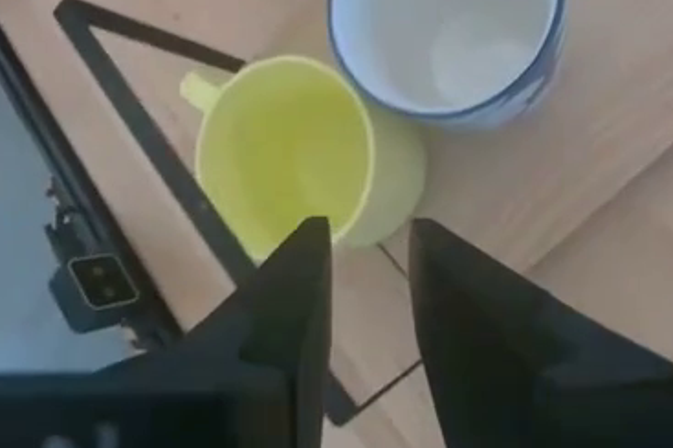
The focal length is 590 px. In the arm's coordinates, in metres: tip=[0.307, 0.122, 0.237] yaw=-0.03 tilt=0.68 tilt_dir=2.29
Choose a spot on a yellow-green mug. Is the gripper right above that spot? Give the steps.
Yellow-green mug: at (285, 158)
Going straight down, the gripper lands at: (551, 230)
Error right in the picture ≈ -0.112 m
Error up in the picture ≈ 0.035 m
Picture right, in the arm's axes = (cos(yaw), sin(yaw)) = (cos(-0.03), sin(-0.03)) = (1.000, -0.030)
Picture up, in the arm's axes = (-sin(yaw), cos(yaw)) = (0.030, 1.000)
Move = error right × picture right + error up × picture up = -0.112 × (1.000, -0.030) + 0.035 × (0.030, 1.000) = (-0.111, 0.038) m
Target = tip + move = (0.307, 0.122) + (-0.111, 0.038) = (0.196, 0.160) m
Distance to move = √((-0.111)² + 0.038²) = 0.117 m
Lined up (within 0.02 m)? 0.117 ≥ 0.02, so no
